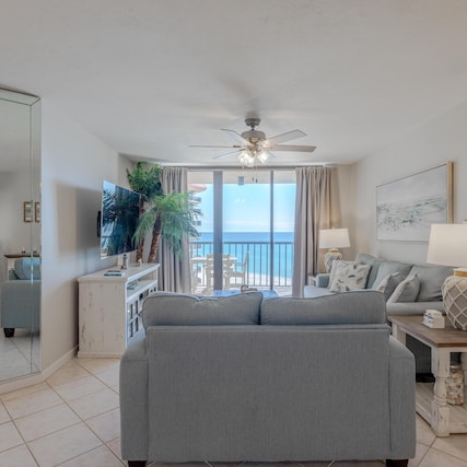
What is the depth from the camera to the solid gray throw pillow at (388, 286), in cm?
311.7
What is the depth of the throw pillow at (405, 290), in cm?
281.1
